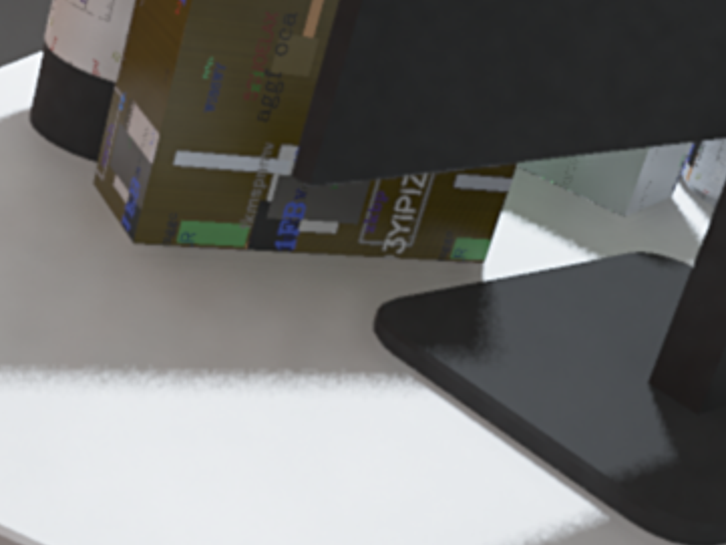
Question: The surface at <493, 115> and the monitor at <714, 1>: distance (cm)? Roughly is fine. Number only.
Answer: 11

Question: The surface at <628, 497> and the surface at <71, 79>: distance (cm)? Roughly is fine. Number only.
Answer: 32

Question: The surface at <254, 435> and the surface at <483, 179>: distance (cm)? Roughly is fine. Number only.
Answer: 22

